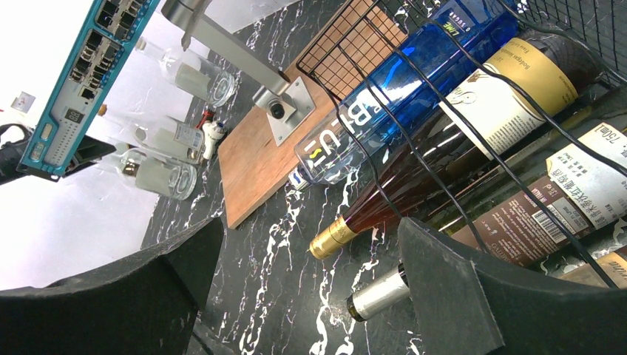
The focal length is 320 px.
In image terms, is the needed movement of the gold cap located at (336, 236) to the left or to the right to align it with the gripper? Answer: Left
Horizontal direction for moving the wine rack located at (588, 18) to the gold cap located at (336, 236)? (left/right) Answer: Left
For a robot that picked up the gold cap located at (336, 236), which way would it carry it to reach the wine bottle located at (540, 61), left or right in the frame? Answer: Right
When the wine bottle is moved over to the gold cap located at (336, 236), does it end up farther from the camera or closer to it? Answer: Farther
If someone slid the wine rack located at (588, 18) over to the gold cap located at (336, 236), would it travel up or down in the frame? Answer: Down
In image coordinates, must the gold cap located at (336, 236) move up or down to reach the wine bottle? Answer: Up
